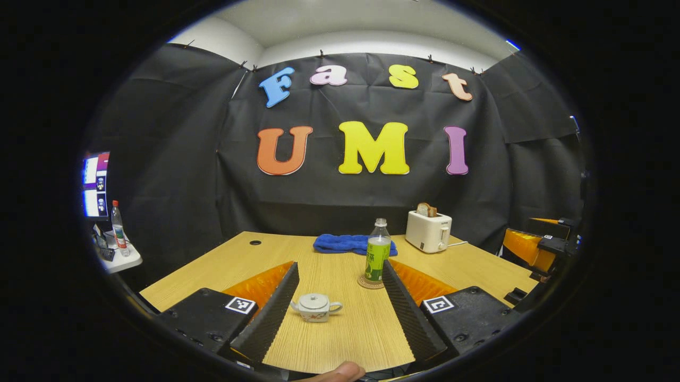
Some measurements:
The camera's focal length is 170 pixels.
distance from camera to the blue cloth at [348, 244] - 621 millimeters
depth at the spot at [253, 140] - 812 millimeters
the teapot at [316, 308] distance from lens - 227 millimeters
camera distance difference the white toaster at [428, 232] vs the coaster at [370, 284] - 158 millimeters
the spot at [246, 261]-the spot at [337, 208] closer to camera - The spot at [246, 261]
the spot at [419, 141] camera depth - 732 millimeters
